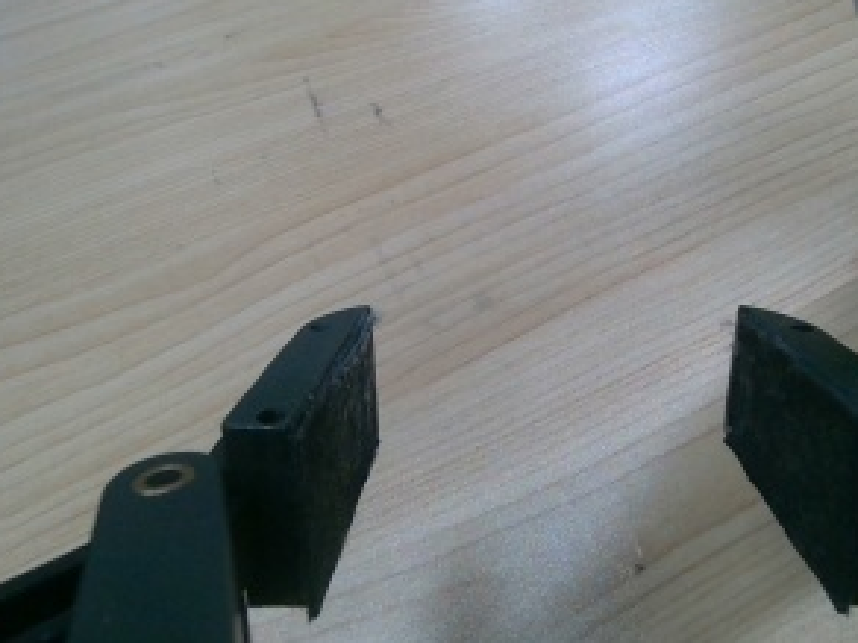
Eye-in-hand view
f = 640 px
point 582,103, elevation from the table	0.0 inches
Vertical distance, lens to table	5.8 inches
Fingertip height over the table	1.9 inches
